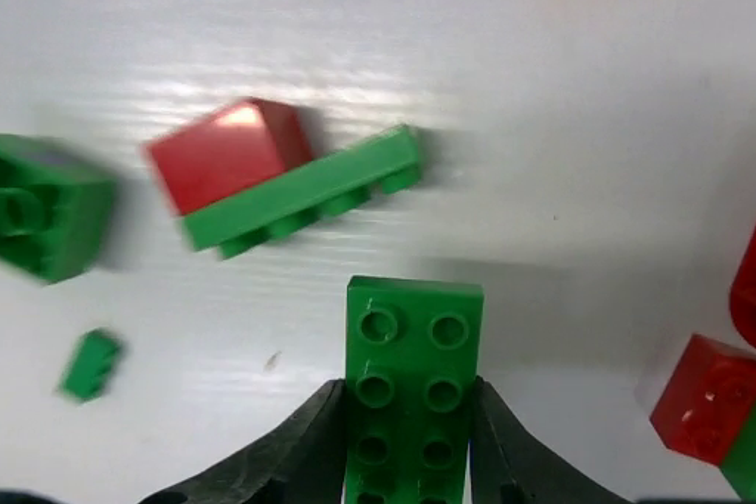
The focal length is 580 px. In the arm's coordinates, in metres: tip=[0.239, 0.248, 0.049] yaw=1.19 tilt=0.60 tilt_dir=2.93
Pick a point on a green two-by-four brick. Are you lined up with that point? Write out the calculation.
Green two-by-four brick: at (414, 401)
Going straight down, the gripper lands at: (408, 396)
Offset right in the picture ≈ 0.003 m
Offset up in the picture ≈ 0.003 m
Picture right, in the arm's axes = (cos(yaw), sin(yaw)) = (cos(1.19), sin(1.19)) = (0.372, 0.928)
Picture up, in the arm's axes = (-sin(yaw), cos(yaw)) = (-0.928, 0.372)
Move = offset right × picture right + offset up × picture up = 0.003 × (0.372, 0.928) + 0.003 × (-0.928, 0.372) = (-0.002, 0.004) m
New position = tip + move = (0.239, 0.248) + (-0.002, 0.004) = (0.237, 0.252) m
Distance to move = √((-0.002)² + 0.004²) = 0.004 m
Lined up (within 0.02 m)? 0.004 < 0.02, so yes
